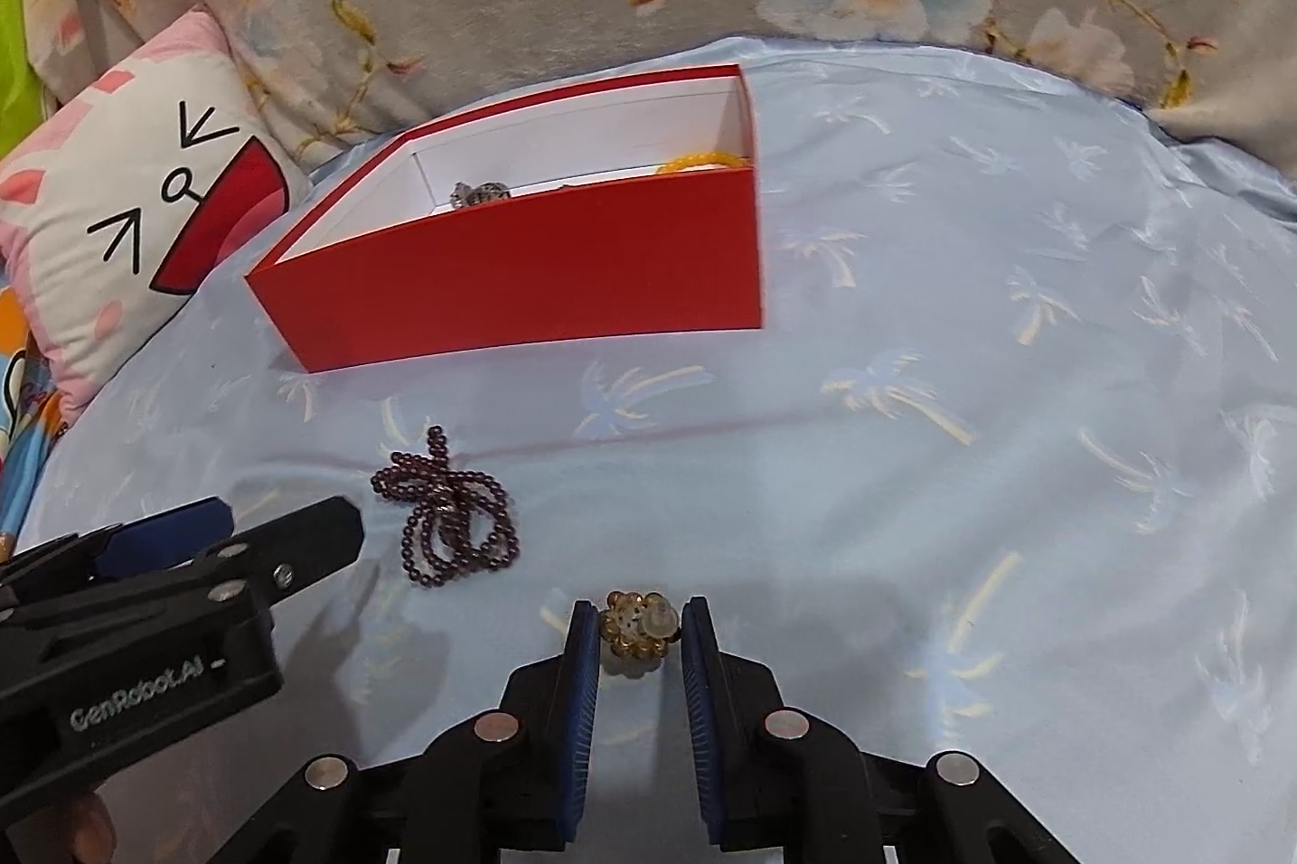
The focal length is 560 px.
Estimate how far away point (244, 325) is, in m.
0.321
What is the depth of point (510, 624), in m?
0.148
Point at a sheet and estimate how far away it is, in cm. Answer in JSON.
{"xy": [1023, 483], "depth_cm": 14.2}
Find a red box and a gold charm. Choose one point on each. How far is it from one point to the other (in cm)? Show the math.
Red box: pixel (596, 243), depth ~ 18.1 cm
Gold charm: pixel (641, 623), depth ~ 12.7 cm
Difference across the image ~ 11.6 cm
Depth difference = 18.1 - 12.7 = 5.4 cm
Total distance = sqrt(difference across the image**2 + depth difference**2) = sqrt(11.6**2 + 5.4**2) = 12.8 cm
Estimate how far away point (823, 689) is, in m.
0.122
